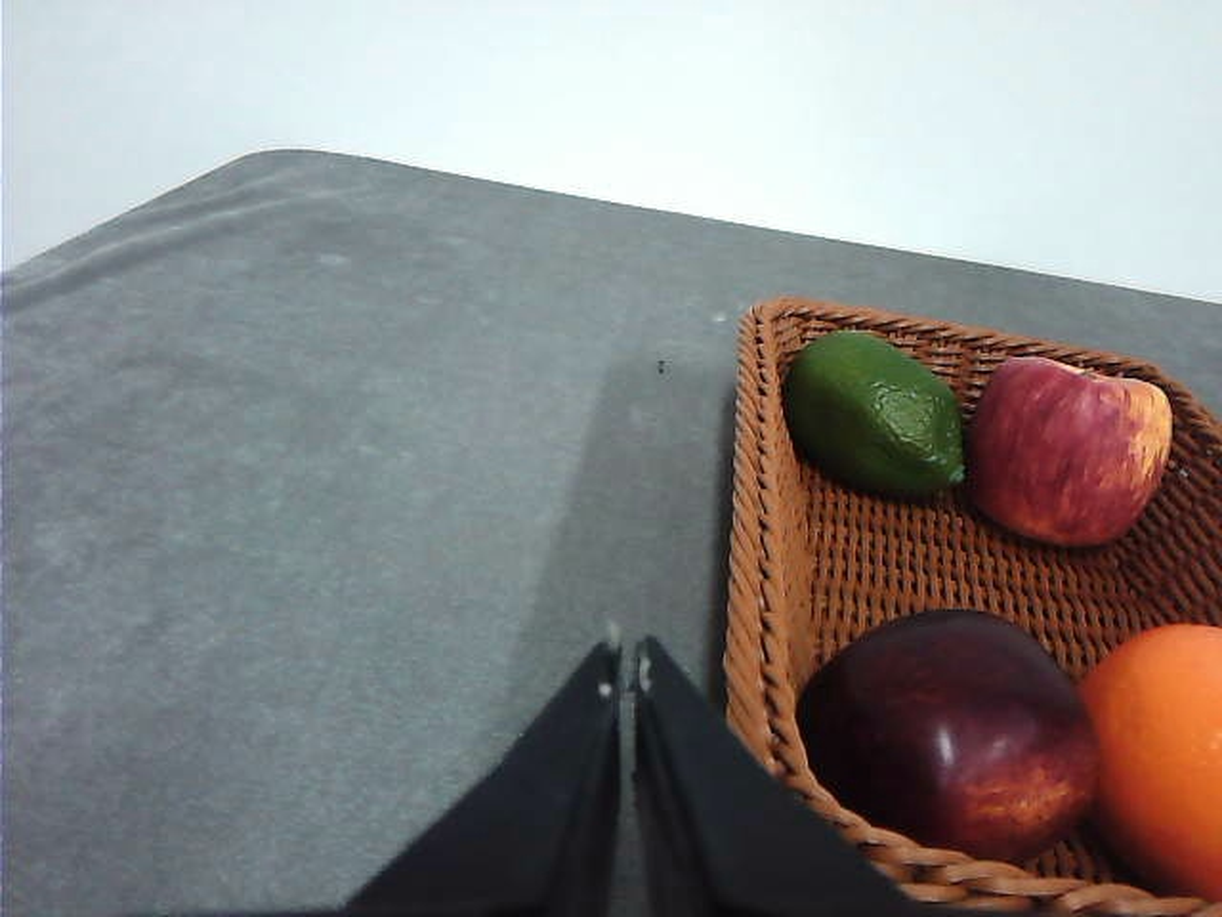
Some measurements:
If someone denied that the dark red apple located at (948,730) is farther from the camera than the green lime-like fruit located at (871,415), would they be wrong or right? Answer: right
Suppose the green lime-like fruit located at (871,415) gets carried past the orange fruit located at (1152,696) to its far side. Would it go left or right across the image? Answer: right
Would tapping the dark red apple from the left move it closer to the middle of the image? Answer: no
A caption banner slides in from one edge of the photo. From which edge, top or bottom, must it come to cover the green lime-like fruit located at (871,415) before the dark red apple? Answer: top
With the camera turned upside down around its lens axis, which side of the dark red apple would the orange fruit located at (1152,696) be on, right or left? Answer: left
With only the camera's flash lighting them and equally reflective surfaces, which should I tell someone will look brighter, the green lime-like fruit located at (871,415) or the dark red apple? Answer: the dark red apple
